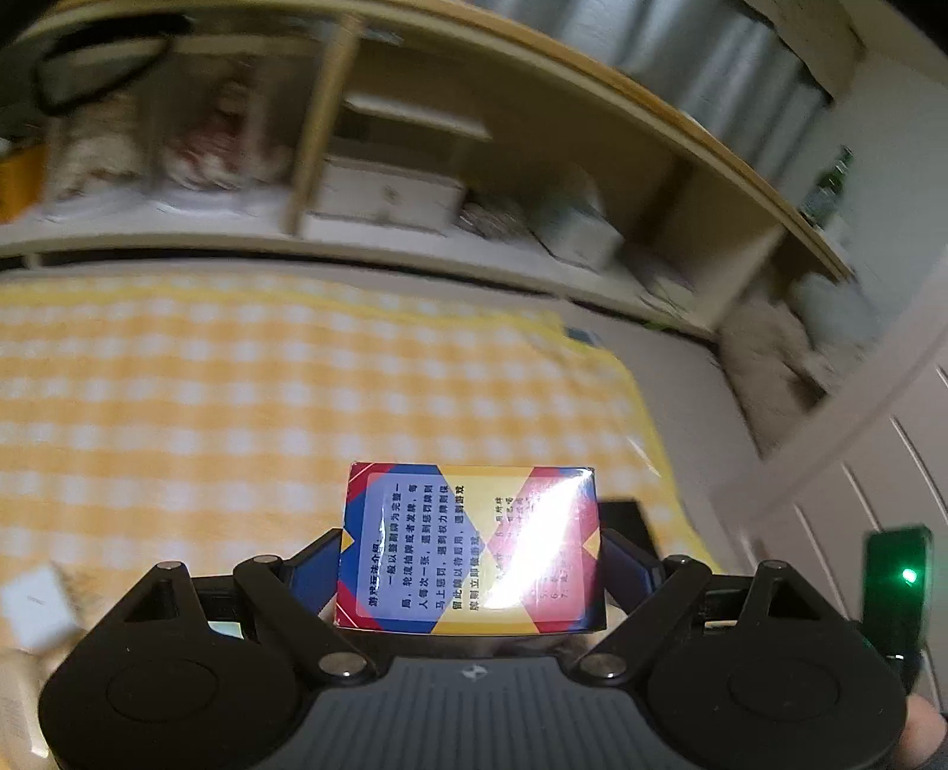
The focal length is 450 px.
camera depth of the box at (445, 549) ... 131 mm
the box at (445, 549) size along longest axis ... 79 mm
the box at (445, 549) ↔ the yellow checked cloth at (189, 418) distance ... 229 mm
